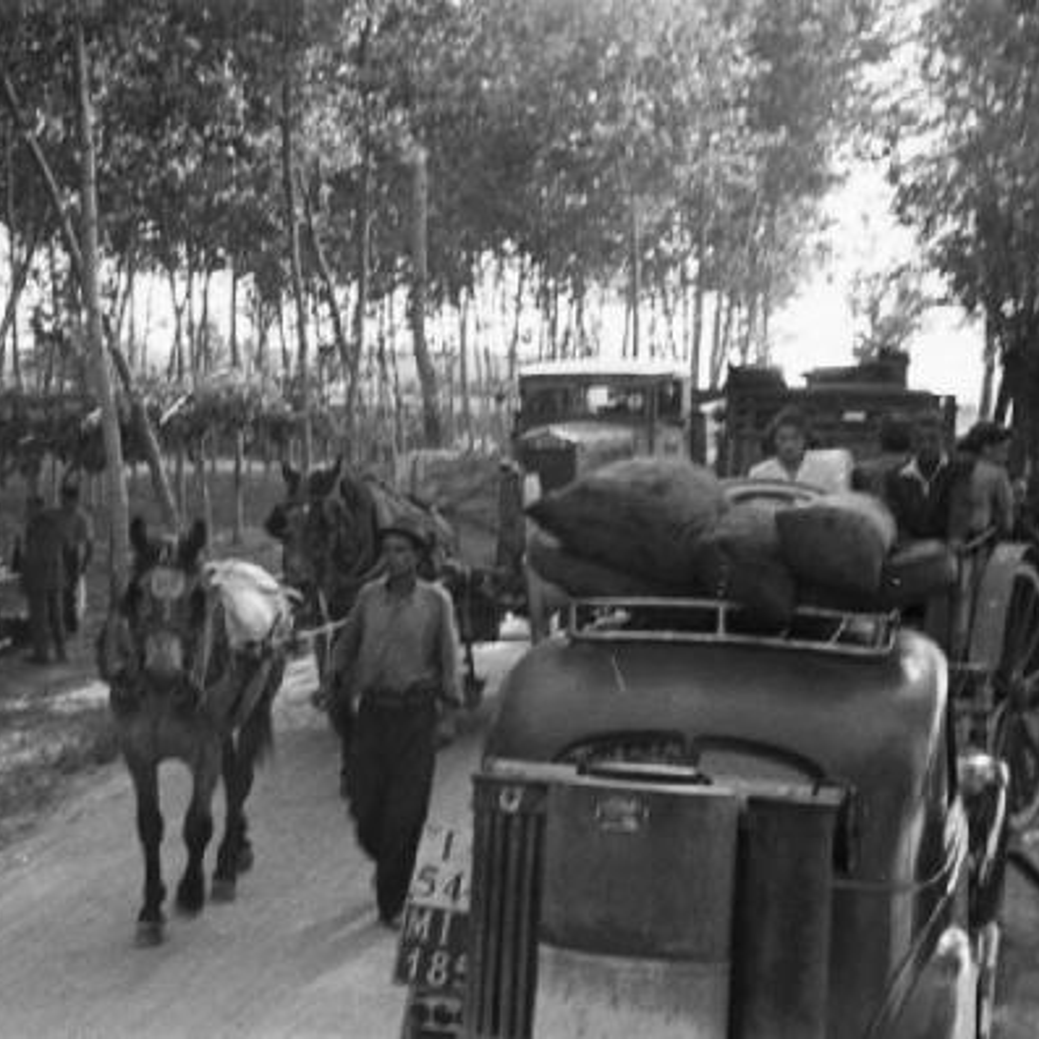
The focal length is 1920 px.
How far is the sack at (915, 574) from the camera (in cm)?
560.5
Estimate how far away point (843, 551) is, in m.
5.23
